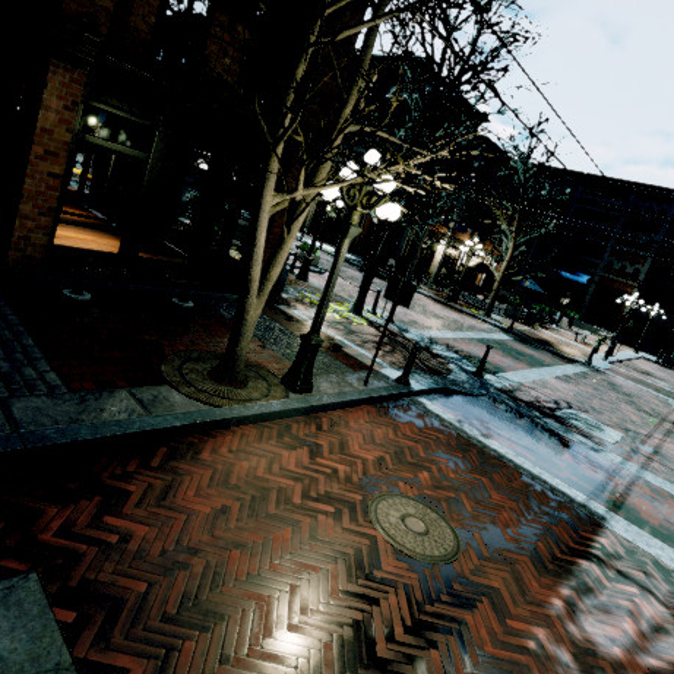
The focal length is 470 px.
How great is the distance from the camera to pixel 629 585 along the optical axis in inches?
218

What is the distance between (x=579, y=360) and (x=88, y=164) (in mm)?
22588

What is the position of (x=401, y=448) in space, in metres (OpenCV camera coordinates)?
(0.92, 1.56, 6.90)

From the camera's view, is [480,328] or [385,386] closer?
[385,386]

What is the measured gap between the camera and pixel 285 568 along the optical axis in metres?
4.09

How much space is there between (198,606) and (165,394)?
2.83 metres

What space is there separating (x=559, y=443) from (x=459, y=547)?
205 inches

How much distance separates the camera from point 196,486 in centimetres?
466

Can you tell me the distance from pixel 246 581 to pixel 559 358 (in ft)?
61.4

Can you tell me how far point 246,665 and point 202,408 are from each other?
3.02m

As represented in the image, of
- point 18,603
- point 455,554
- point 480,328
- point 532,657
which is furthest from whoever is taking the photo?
point 480,328

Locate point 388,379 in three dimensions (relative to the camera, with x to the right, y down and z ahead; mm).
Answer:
(993, 787, 9174)

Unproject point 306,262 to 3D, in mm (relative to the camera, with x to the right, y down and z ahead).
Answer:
(-1075, -2658, 16245)

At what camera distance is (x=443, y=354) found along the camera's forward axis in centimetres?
1324

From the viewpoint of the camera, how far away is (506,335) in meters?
21.1

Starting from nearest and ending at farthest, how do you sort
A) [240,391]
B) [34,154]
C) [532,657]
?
[532,657] < [240,391] < [34,154]

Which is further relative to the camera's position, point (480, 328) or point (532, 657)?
point (480, 328)

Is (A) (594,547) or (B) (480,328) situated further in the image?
(B) (480,328)

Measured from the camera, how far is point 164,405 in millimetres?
5545

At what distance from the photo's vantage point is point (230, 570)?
387 cm

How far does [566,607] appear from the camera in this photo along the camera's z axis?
4.82 metres

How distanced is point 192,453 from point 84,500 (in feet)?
4.03

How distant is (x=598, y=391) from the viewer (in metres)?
15.9
